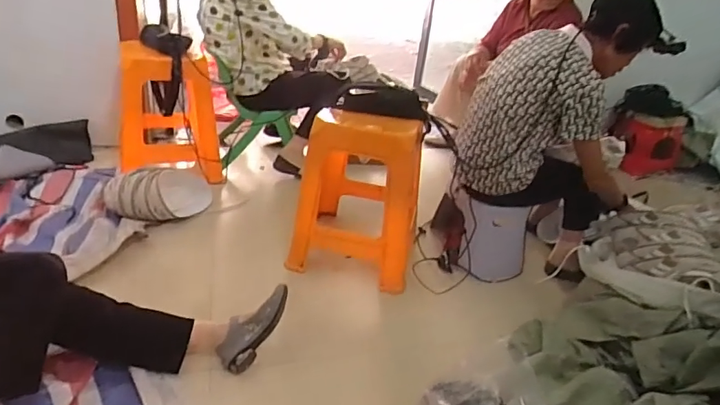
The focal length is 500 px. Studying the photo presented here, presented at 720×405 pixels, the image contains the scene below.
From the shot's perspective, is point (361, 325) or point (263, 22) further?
point (263, 22)

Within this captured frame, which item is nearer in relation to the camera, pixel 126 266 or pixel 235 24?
pixel 126 266

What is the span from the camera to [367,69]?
223.5 centimetres

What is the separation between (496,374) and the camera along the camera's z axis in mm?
1009

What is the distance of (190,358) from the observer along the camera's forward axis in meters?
1.197

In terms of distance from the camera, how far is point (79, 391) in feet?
3.494

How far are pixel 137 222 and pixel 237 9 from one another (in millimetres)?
861

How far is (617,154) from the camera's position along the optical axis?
1553 mm

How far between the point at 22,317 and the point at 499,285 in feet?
3.834

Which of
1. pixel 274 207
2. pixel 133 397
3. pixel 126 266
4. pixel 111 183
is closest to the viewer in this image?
pixel 133 397

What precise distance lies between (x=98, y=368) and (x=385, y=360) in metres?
0.759

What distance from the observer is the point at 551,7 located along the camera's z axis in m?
2.213

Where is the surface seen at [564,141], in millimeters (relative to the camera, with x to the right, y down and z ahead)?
(618, -184, 1498)

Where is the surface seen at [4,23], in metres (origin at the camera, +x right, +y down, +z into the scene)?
(-1.451, -0.729, 2.029)

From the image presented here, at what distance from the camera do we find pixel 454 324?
1.483 m

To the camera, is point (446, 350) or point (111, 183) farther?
point (111, 183)

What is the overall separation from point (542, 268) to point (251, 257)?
975 millimetres

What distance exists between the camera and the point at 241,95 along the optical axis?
2.026 m

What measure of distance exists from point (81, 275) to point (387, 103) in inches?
39.84

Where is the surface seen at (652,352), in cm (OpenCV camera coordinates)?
(68.2, 34.9, 115.8)

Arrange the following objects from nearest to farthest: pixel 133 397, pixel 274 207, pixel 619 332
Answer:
pixel 133 397 → pixel 619 332 → pixel 274 207

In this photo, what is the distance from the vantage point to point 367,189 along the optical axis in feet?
5.810

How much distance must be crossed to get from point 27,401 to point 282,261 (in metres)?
0.760
